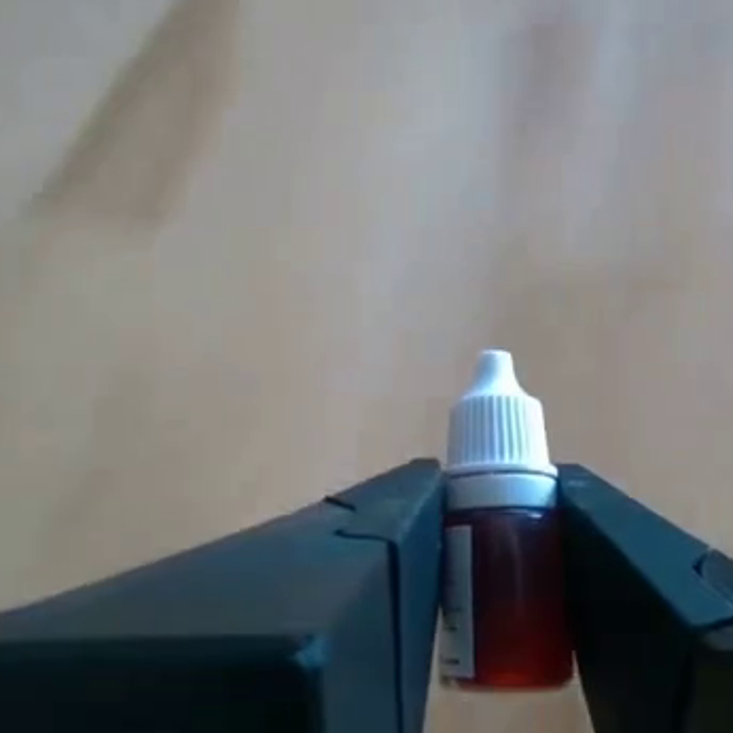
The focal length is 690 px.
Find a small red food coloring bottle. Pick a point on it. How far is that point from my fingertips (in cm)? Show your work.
Where the fingertips would meet: at (505, 486), depth ≈ 10.9 cm
Small red food coloring bottle: at (507, 642), depth ≈ 8.6 cm
Ahead = object depth − fingertip depth = 8.6 − 10.9 = -2.3 cm
Right of the fingertips ≈ -0.2 cm
Down from the fingertips ≈ 1.6 cm
Distance = √(ahead² + right² + down²) = √((-2.3)² + (-0.2)² + 1.6²) = 2.8 cm
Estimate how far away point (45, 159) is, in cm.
16.1
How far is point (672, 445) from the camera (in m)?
0.156
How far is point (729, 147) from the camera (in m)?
0.187
